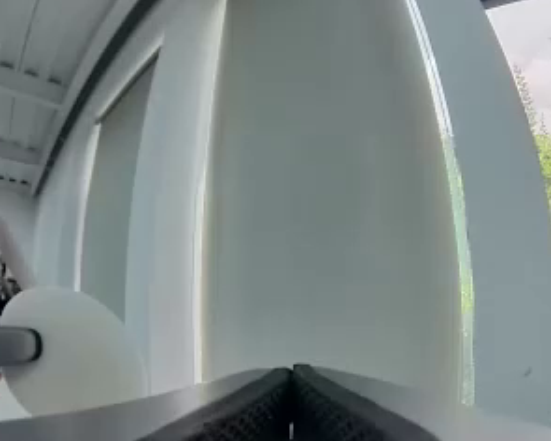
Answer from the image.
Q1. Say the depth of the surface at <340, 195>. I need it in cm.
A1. 66.4 cm

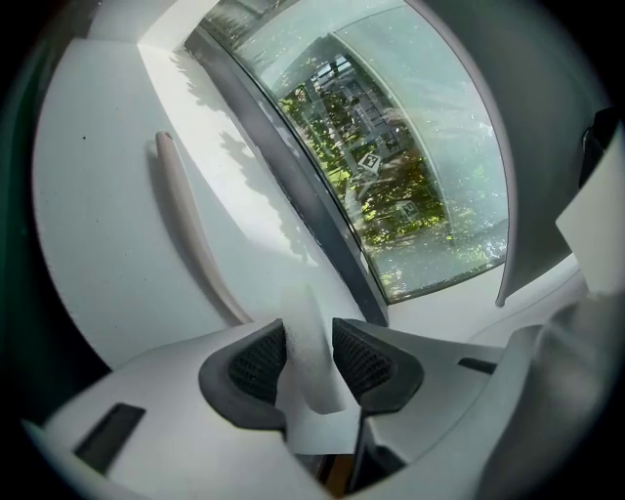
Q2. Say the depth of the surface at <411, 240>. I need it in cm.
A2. 33.0 cm

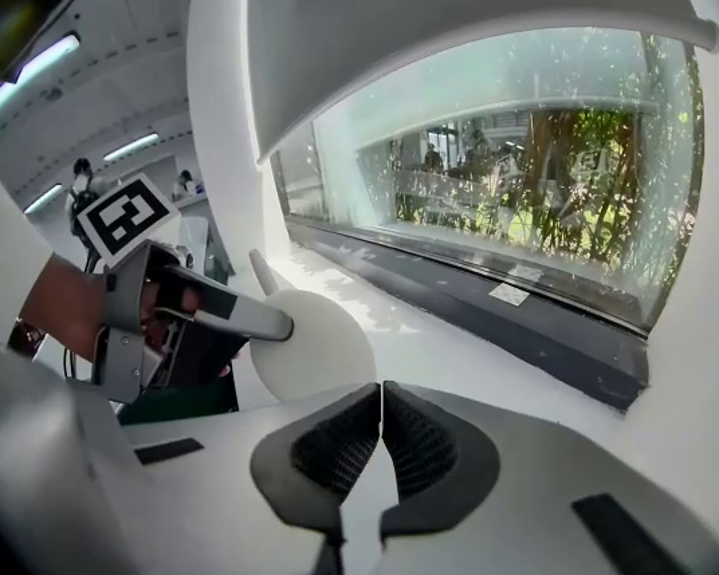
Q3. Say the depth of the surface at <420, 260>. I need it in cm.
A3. 35.9 cm

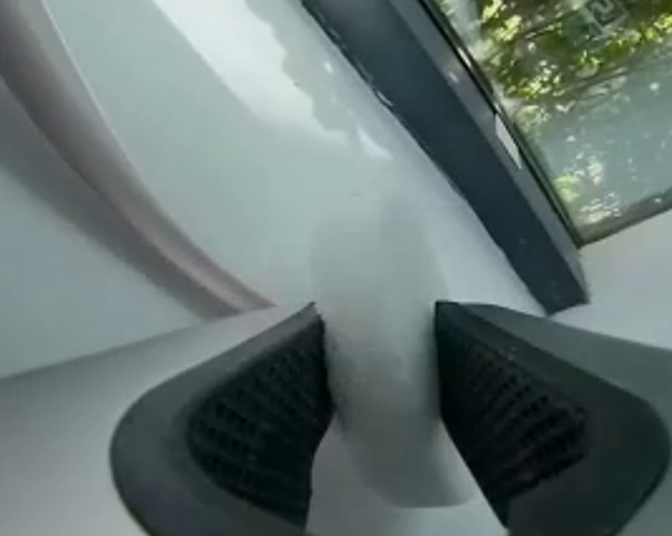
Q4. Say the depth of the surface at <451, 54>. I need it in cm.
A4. 26.8 cm

